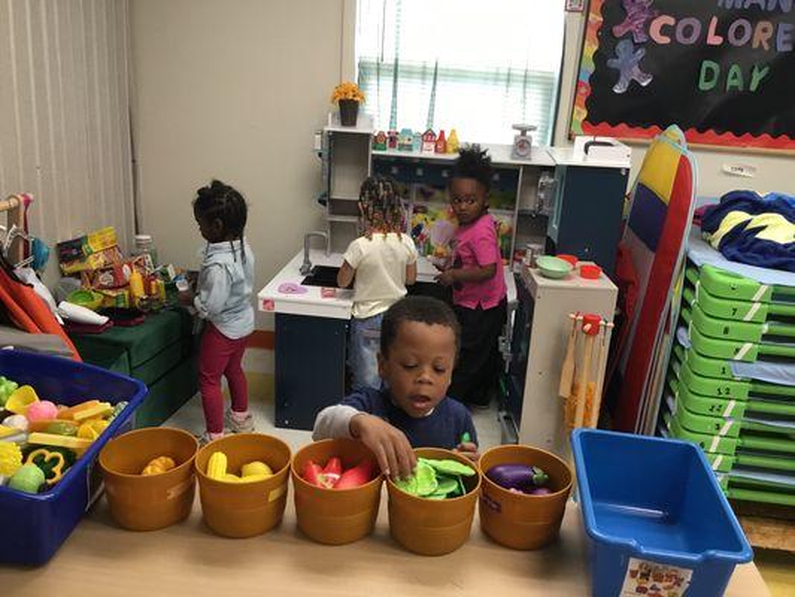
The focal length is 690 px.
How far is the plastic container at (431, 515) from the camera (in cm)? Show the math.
Endpoints: (432, 448), (432, 556)
True span ≈ 15.8 cm
Span in pixels = 556 - 448 = 108 px
Distance = focal length × true span / span in pixels = 690 × 15.8 / 108 = 100.9 cm
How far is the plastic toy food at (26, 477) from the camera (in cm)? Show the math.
Endpoints: (8, 480), (45, 480)
True span ≈ 5.1 cm
Span in pixels = 45 - 8 = 37 px
Distance = focal length × true span / span in pixels = 690 × 5.1 / 37 = 95.1 cm
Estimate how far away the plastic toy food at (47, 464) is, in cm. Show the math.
Endpoints: (31, 450), (61, 479)
True span ≈ 6.1 cm
Span in pixels = √((61 - 31)² + (479 - 450)²) = 42 px
Distance = focal length × true span / span in pixels = 690 × 6.1 / 42 = 100.2 cm
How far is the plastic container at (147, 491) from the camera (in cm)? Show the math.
Endpoints: (147, 428), (147, 531)
True span ≈ 15.7 cm
Span in pixels = 531 - 428 = 103 px
Distance = focal length × true span / span in pixels = 690 × 15.7 / 103 = 105.2 cm
